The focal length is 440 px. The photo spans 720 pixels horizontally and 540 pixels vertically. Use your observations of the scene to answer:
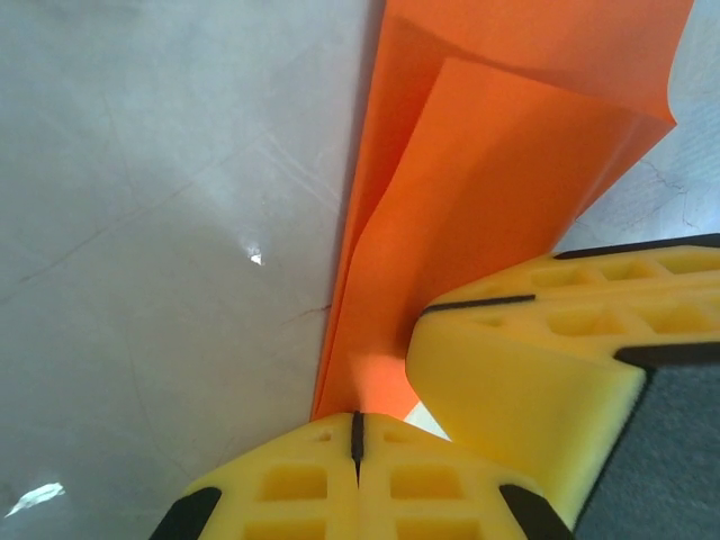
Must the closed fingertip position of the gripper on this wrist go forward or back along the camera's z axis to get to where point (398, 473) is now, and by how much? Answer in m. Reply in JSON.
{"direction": "back", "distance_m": 0.023}

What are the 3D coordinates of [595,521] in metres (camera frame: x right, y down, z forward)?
(0.035, 0.036, 0.063)

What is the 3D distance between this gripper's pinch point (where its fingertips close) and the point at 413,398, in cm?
1.6

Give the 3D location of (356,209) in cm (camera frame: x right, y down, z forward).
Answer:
(0.0, -1.0, 7.1)

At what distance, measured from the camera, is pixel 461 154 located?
0.079 metres

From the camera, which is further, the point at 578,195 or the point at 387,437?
the point at 578,195

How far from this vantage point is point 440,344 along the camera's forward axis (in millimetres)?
80

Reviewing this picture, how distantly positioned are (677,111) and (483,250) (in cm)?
8.8

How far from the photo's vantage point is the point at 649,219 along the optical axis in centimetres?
14.9

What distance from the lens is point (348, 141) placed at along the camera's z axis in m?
0.066

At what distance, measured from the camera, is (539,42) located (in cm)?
8.2

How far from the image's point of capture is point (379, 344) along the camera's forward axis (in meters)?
0.086

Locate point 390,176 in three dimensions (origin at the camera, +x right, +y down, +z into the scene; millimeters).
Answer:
(6, -16, 72)

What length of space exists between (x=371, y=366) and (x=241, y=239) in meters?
0.040

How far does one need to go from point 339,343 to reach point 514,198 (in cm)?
4.9

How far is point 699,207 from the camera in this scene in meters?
0.175

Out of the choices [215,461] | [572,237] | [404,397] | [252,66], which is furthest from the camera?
[572,237]

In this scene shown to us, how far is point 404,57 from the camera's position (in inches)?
2.57

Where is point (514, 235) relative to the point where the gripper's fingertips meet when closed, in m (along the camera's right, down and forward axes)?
(0.035, -0.043, 0.005)

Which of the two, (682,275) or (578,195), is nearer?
(682,275)

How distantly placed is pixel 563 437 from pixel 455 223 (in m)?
0.041

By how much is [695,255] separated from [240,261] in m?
0.086

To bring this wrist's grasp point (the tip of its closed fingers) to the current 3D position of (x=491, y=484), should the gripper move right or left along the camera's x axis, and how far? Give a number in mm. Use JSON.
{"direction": "right", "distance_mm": 19}

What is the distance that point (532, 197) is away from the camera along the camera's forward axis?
3.84 inches

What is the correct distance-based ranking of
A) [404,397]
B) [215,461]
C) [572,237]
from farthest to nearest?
[572,237]
[404,397]
[215,461]

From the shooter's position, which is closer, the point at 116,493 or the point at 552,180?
the point at 116,493

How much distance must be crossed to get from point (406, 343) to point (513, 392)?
0.089ft
